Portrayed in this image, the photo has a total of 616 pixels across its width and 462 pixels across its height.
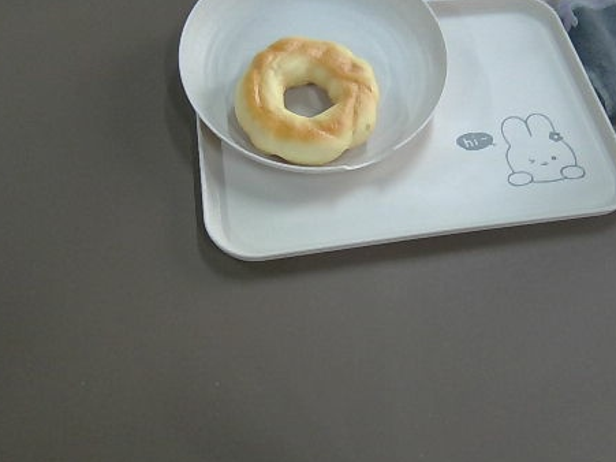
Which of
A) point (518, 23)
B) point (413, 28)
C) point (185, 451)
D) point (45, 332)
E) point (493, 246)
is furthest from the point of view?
point (518, 23)

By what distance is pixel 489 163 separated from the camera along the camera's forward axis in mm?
459

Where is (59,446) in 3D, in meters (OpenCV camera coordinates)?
(-0.137, 0.119, 0.364)

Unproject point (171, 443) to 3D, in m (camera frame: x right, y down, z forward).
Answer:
(-0.076, 0.119, 0.364)

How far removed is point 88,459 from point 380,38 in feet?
1.184

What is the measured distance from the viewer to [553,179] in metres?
0.452

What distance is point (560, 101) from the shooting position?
48.9cm

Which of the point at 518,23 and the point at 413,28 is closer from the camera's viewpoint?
the point at 413,28

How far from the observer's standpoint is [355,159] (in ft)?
1.487

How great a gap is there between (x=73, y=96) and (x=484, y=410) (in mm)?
366

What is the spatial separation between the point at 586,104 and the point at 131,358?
380 mm

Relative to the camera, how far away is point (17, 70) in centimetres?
49.8

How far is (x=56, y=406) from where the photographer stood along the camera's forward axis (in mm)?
374

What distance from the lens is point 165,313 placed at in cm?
40.2

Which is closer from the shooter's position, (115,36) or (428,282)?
(428,282)

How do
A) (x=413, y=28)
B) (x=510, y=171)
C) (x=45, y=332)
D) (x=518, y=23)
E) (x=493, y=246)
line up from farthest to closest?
(x=518, y=23), (x=413, y=28), (x=510, y=171), (x=493, y=246), (x=45, y=332)

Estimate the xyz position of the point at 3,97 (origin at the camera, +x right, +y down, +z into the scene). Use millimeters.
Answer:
(-224, -99, 485)

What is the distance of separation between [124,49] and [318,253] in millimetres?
236

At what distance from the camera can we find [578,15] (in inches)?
20.36

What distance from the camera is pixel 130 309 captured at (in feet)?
1.323

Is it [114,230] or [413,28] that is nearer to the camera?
[114,230]

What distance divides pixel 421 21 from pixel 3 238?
0.338 meters

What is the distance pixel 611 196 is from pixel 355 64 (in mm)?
208
